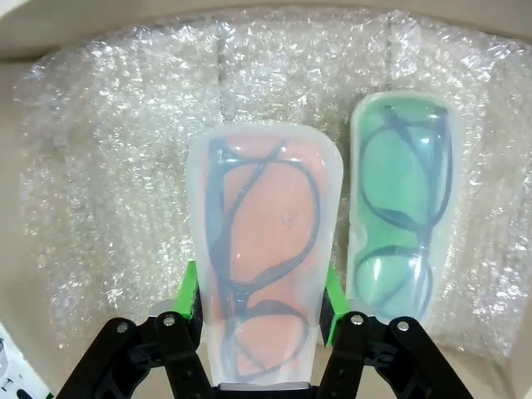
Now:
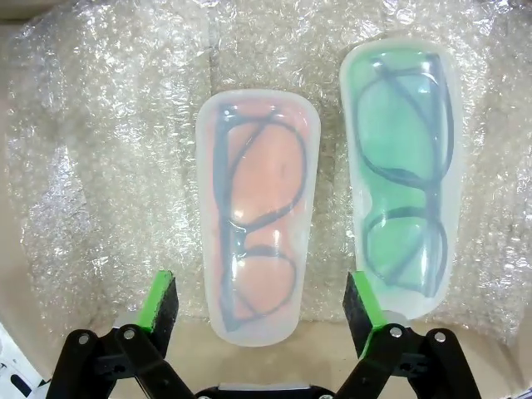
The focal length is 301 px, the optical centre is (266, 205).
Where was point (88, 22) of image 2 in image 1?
[98, 64]
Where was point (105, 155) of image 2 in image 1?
[119, 195]
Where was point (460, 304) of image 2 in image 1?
[455, 328]
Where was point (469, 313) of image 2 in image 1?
[464, 337]
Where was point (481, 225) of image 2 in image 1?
[476, 256]
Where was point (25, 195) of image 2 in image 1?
[41, 233]
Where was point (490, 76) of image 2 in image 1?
[487, 118]
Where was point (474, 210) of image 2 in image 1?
[469, 244]
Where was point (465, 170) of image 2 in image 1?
[461, 208]
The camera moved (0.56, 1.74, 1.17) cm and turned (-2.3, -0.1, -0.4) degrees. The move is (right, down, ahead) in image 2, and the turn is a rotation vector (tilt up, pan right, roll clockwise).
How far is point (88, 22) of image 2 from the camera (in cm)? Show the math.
In image 1: (98, 64)
Lens distortion: too large to triangulate
Depth ~ 13.1 cm
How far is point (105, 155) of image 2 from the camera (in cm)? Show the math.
In image 1: (119, 195)
Lens distortion: too large to triangulate
Depth ~ 17.2 cm
